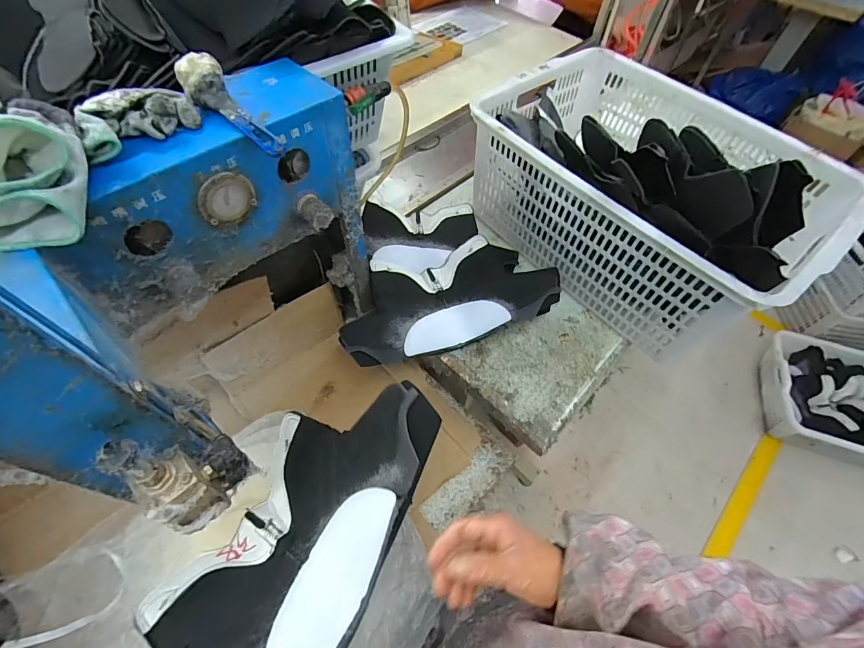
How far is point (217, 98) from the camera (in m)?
0.372
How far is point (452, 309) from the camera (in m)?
0.666
